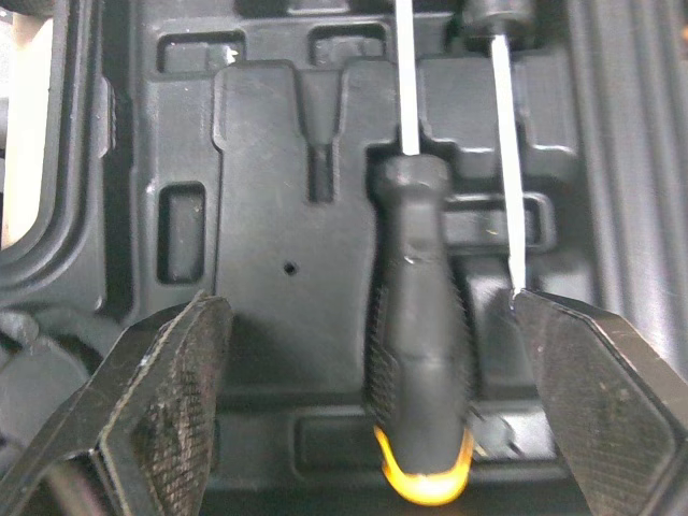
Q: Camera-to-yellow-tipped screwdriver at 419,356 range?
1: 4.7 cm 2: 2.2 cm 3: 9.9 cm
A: 3
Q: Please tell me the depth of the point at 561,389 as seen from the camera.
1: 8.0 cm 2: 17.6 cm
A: 1
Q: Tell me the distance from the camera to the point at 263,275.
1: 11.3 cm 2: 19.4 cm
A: 1
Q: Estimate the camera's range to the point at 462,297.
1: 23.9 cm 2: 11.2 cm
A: 2
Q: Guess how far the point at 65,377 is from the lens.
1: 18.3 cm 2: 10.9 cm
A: 2
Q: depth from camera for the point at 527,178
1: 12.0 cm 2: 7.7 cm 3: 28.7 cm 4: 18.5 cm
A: 1
